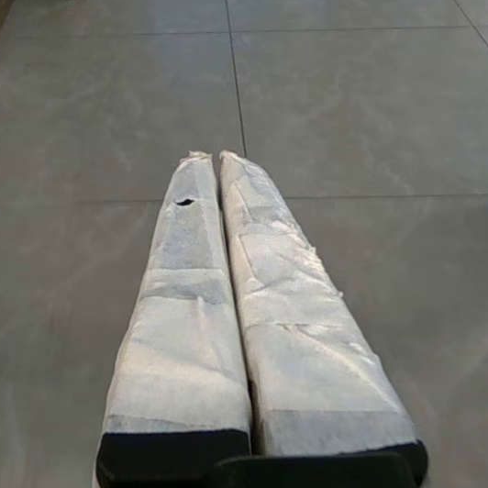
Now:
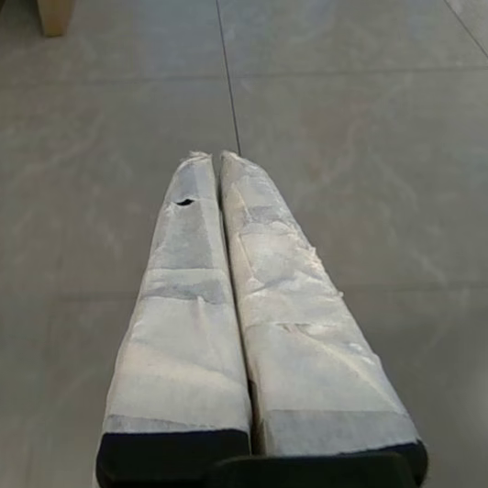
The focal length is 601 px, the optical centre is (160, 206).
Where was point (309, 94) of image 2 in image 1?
[302, 46]
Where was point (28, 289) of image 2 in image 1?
[51, 195]
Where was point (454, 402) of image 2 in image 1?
[411, 281]
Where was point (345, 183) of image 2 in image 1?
[330, 117]
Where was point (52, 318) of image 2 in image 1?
[71, 217]
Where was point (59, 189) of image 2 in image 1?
[77, 120]
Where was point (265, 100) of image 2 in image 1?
[262, 51]
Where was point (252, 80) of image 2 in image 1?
[252, 35]
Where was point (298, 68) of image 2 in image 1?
[294, 25]
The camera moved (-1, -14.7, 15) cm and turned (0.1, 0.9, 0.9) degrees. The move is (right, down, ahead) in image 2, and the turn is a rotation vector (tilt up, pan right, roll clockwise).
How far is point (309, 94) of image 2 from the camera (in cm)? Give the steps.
Same point in image 1: (302, 46)
Lens distortion: small
Corrected for the turn = (302, 46) rotated by (-0.1, -0.9, -0.9) degrees = (289, 46)
Shift in y = 46 − 94 = -48 px
Pixels from centre = 46 − 206 = -160 px
Depth = (focal length × move down − pixels from centre × move ahead) / shift = (601 × (-14.7) − (-160) × 15) / (-48) = (-8834.7 − (-2400)) / (-48) = -6434.7 / (-48) = 134.1 cm
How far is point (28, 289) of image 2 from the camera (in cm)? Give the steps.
Same point in image 1: (51, 195)
Lens distortion: small
Corrected for the turn = (51, 195) rotated by (-0.1, -0.9, -0.9) degrees = (41, 198)
Shift in y = 198 − 289 = -91 px
Pixels from centre = 198 − 206 = -8 px
Depth = (focal length × move down − pixels from centre × move ahead) / shift = (601 × (-14.7) − (-8) × 15) / (-91) = (-8834.7 − (-120)) / (-91) = -8714.7 / (-91) = 95.8 cm
